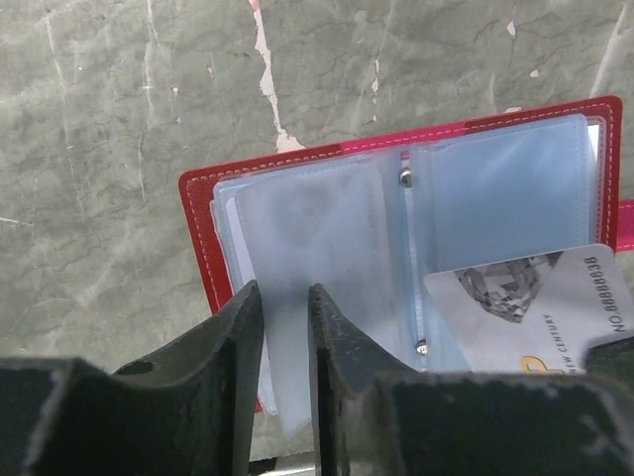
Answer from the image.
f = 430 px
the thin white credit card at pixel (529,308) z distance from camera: 12.8 cm
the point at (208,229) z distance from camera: 15.4 cm
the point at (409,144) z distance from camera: 15.1 cm
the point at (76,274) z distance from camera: 15.8 cm
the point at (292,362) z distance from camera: 16.7 cm
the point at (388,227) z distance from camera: 15.4 cm
